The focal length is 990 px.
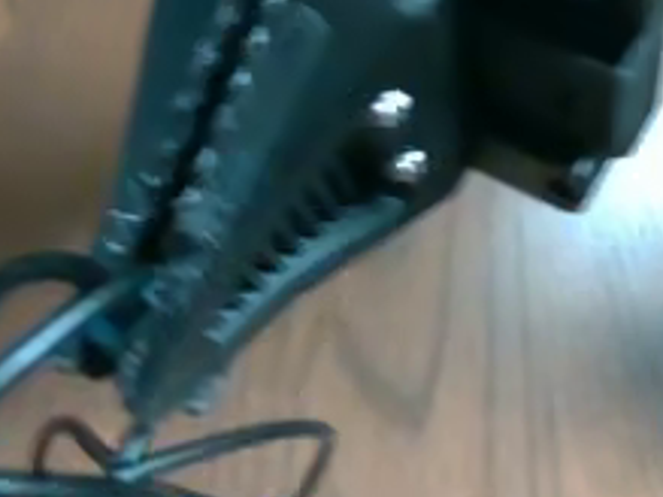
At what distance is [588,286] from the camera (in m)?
0.48

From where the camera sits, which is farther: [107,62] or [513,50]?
[107,62]

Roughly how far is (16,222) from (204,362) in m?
0.29

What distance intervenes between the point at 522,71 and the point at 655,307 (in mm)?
336

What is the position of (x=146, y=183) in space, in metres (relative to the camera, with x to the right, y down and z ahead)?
(-0.029, -0.011, 0.158)

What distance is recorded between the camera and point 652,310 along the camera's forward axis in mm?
476

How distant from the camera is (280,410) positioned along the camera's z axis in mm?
391

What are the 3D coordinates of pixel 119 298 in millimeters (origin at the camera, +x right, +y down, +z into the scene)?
(-33, 8, 157)

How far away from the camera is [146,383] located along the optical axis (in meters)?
0.16

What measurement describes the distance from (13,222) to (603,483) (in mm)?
271

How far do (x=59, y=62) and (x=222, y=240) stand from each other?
0.39 metres

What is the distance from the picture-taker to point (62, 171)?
0.45 m

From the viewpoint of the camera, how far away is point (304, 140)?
0.15 m

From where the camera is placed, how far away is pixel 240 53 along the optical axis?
0.520 ft

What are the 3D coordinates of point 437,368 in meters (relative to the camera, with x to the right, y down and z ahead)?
(0.046, 0.051, 0.423)

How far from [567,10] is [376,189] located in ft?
0.15

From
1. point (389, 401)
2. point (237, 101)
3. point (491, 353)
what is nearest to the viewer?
point (237, 101)

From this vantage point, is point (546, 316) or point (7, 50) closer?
point (546, 316)

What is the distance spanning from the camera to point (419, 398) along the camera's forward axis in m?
0.41

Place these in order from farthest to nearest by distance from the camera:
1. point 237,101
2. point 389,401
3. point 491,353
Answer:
point 491,353 → point 389,401 → point 237,101

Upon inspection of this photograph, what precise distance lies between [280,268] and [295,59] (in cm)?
3.7

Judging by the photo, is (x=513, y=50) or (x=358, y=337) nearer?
(x=513, y=50)

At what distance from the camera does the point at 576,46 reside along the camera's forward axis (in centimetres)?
16.3
